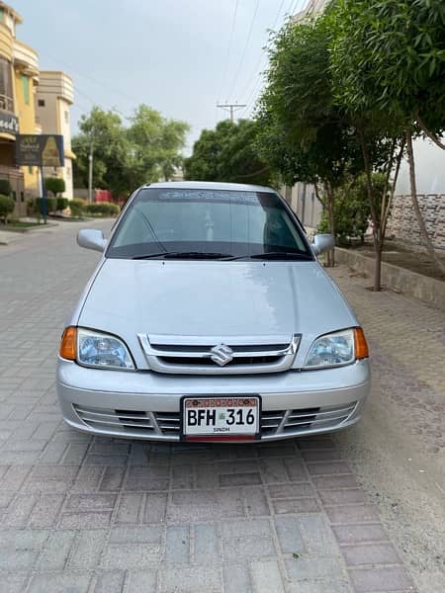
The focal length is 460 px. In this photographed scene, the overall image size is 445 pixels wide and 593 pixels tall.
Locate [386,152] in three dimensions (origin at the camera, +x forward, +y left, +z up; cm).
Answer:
(864, -305, 268)

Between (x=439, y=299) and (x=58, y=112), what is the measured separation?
118 feet

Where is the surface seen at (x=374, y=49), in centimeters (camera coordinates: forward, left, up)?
(353, -115, 187)

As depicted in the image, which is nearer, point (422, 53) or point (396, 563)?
point (396, 563)

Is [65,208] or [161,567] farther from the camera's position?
[65,208]

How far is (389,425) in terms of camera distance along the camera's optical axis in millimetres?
3309

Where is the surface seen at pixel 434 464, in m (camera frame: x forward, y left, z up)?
(2.86, -1.31, -1.03)

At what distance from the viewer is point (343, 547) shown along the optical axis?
2.16 meters

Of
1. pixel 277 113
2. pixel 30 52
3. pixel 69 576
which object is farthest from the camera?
pixel 30 52

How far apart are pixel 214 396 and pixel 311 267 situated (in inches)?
55.7

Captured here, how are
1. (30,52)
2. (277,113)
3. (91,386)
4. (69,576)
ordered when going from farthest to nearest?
(30,52)
(277,113)
(91,386)
(69,576)

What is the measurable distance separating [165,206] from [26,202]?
26.2 metres

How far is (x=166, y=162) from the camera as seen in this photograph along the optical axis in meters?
55.4

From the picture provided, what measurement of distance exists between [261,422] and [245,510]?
46 cm

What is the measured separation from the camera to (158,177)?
54656mm

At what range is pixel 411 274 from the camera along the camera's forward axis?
24.0 feet

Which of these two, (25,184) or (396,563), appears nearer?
(396,563)

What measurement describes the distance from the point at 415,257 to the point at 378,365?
235 inches

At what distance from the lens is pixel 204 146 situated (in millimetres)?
33094

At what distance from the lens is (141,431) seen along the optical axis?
2.43 metres

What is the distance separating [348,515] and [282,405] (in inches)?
25.7

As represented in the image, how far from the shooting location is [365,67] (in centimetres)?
394

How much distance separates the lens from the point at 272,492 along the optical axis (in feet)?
8.34
